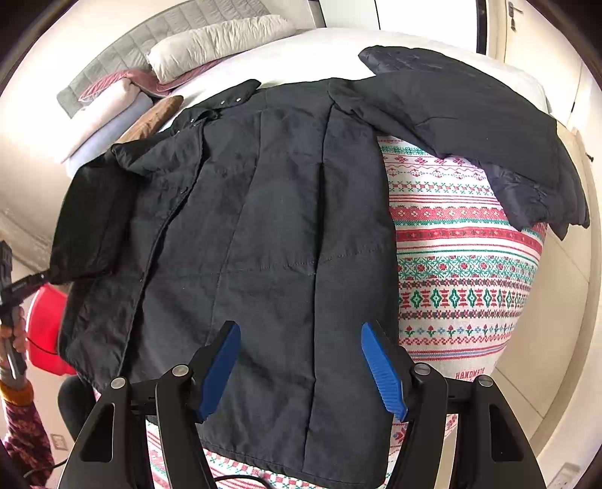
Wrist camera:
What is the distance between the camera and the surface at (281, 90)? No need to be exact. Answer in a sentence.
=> As far as I can tell, the surface at (281, 90) is 397 millimeters from the camera.
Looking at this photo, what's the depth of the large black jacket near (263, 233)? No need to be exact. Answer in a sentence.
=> The photo places the large black jacket near (263, 233) at a depth of 238 millimeters.
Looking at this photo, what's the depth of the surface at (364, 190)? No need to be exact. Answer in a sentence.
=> From the lens, the surface at (364, 190) is about 220 millimeters away.
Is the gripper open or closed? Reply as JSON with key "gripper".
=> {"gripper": "open"}
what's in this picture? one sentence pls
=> A wrist-camera view of a black jacket spread out on a bed, with black gripper jaws with blue pads in the foreground and pillows and folded fabric near the headboard.
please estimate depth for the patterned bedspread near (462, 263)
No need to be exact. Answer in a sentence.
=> Relative to the camera, the patterned bedspread near (462, 263) sits at a depth of 186 millimeters.
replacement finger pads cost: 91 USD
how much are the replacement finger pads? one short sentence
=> The replacement finger pads cost 91 USD.
